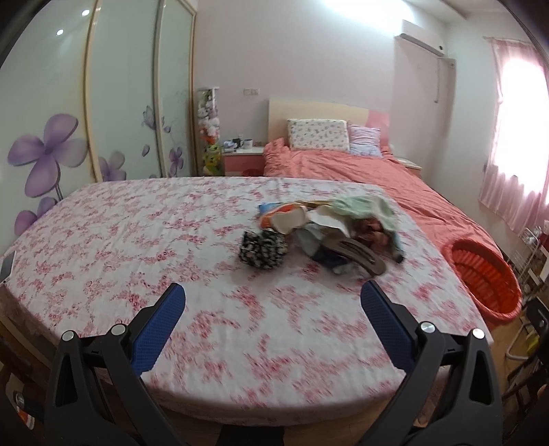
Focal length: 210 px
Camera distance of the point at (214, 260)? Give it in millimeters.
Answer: 315 millimeters
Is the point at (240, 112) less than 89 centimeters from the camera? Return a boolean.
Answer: False
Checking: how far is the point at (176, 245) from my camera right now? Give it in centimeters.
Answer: 34.1 centimeters
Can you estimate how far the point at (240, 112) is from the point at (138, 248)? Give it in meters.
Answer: 2.262 meters
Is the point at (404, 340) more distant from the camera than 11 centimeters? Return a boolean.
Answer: False
